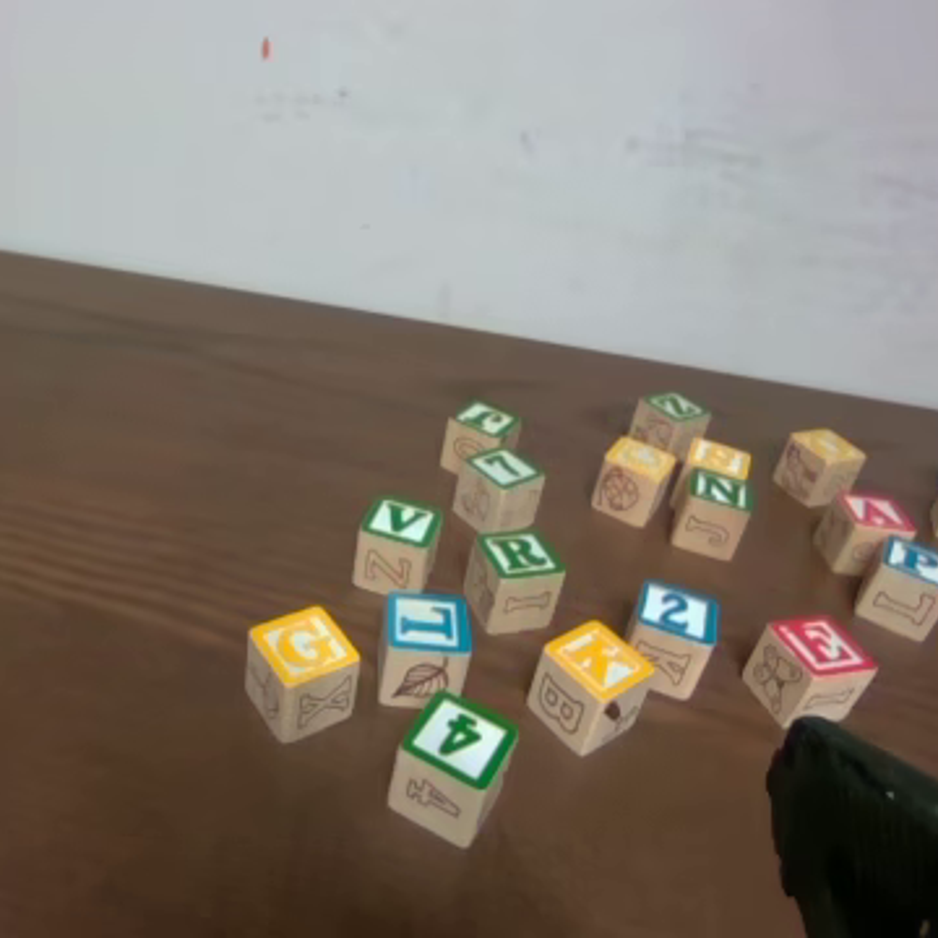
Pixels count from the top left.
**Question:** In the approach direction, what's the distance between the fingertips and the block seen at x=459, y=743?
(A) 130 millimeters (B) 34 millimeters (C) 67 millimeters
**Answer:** (A) 130 millimeters

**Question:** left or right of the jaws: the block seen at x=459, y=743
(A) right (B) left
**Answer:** (A) right

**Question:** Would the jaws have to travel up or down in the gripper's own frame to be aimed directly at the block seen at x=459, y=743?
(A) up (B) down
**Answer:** (B) down

